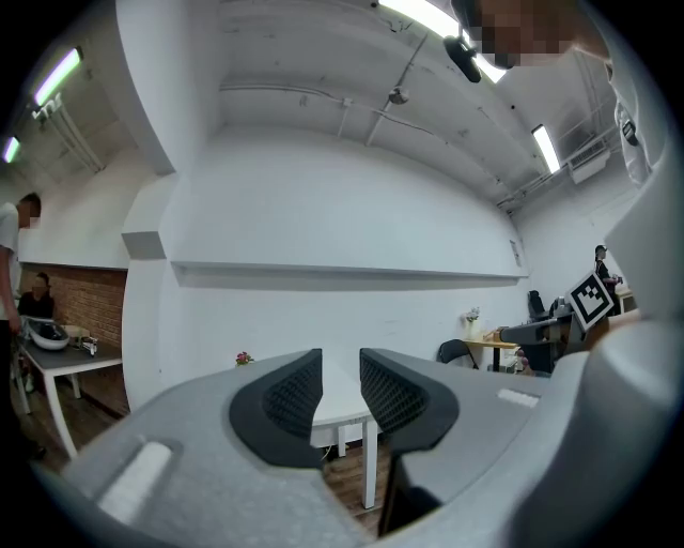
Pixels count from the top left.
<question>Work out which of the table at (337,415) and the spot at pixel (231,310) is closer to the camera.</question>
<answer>That would be the table at (337,415).</answer>
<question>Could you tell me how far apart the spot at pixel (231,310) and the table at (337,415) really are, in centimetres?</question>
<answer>approx 97.8 centimetres</answer>
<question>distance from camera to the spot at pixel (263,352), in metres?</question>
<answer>Maybe 1.006 metres.</answer>
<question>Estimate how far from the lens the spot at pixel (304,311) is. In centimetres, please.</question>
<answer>The camera is 117.6 centimetres from the spot at pixel (304,311).</answer>
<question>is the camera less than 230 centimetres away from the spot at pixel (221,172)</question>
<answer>Yes</answer>
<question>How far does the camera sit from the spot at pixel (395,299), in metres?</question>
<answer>Roughly 1.439 metres.</answer>
